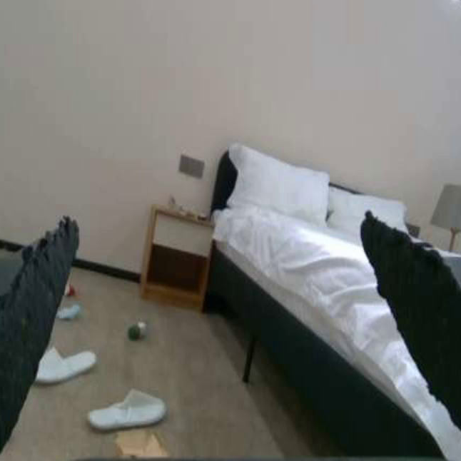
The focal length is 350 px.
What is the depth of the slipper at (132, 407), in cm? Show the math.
Physical span ≈ 24.8 cm
Opposite edges: (88, 413), (164, 404)
Apparent span = √((164 - 88)² + (413 - 404)²) = 77 px
Depth = focal length · physical span / apparent span = 350 · 24.8 / 77 = 112.7 cm
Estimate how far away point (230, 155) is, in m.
2.441
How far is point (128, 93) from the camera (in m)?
2.356
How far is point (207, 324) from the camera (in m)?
2.077
